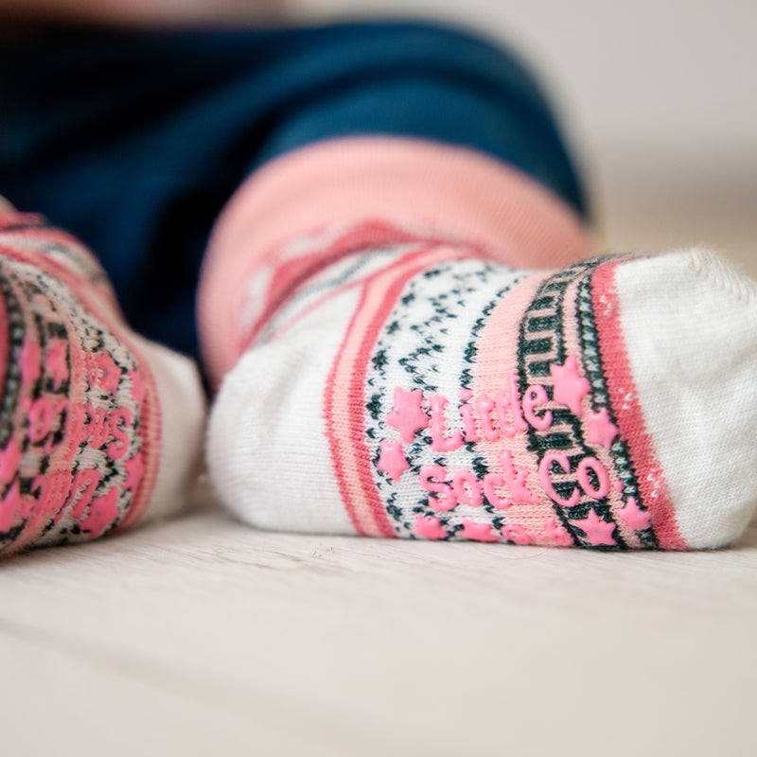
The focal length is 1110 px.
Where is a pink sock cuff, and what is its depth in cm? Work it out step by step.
Position in the image: (377, 197)
Edges: (209, 245), (550, 191)
Size in pixels = sqrt((550 - 209)**2 + (245 - 191)**2) = 345 px
True size ~ 6.3 cm
Depth = focal length * true size / size in pixels = 1110 * 6.3 / 345 = 20.3 cm
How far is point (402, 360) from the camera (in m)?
0.151
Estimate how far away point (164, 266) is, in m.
0.227
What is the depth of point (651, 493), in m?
0.140
